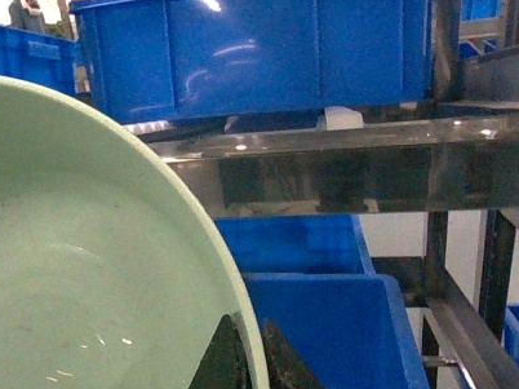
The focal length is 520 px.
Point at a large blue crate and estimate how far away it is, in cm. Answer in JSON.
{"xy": [203, 54], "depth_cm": 69.8}
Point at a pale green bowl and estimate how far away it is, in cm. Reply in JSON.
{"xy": [7, 287], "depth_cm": 13.1}
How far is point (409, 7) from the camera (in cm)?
63.2
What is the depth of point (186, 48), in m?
0.70
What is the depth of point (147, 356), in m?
0.12
